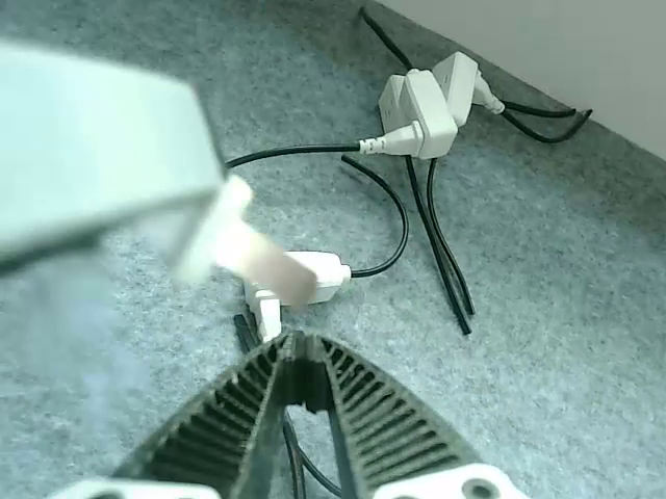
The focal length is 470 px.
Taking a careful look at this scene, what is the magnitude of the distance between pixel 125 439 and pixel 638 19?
0.432 metres

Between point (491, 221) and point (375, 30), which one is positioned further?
point (375, 30)

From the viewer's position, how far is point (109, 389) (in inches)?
8.52

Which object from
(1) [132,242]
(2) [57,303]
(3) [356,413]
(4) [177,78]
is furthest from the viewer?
(4) [177,78]

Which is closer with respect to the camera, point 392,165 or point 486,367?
point 486,367

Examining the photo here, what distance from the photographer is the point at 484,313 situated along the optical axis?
0.292 m

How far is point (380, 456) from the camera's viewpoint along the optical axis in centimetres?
8.3

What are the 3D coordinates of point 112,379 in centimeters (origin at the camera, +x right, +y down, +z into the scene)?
(-10.7, 6.0, 21.8)

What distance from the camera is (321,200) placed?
0.985 feet

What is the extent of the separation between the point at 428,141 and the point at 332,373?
21.3 centimetres

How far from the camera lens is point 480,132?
372 millimetres

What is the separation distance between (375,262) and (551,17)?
25.7 cm

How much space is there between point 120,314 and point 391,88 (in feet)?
0.745

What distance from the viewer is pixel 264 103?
12.90 inches

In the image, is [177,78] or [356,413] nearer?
[356,413]

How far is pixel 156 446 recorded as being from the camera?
3.09 inches

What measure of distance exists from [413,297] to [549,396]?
9.7 centimetres

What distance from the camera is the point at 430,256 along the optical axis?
0.302 meters

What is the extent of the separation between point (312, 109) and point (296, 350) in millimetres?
259

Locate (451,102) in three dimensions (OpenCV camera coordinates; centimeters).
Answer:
(6.8, -9.4, 29.8)

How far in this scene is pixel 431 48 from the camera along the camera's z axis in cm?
40.6

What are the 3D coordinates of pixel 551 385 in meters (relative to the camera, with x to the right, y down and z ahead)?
(0.123, 0.081, 0.280)

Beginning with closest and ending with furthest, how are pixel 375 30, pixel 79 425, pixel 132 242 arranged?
pixel 79 425, pixel 132 242, pixel 375 30
